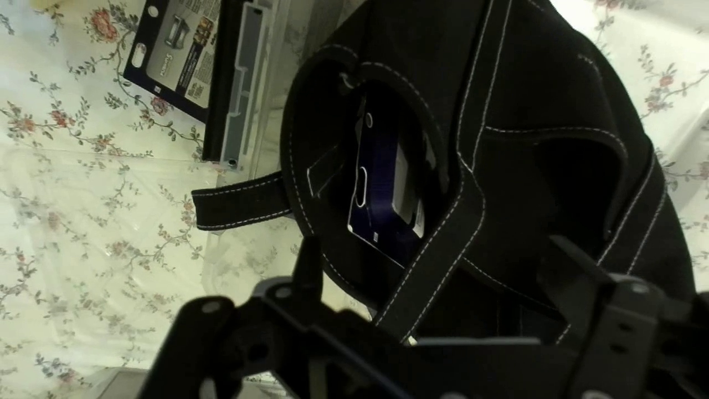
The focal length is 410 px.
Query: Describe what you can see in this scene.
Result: A black fabric bag with white stitching lies on a cloth with a floral pattern, with a dark blue package visible in its opening. Another package and a clear plastic container are near the top left. Black gripper fingers reach in from the bottom of the view.
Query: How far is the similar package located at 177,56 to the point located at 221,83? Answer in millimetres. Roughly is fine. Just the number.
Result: 283
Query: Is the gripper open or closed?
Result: It is open.
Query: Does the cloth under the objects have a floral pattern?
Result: Yes, it does.
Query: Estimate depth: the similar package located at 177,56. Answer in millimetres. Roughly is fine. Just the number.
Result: 508
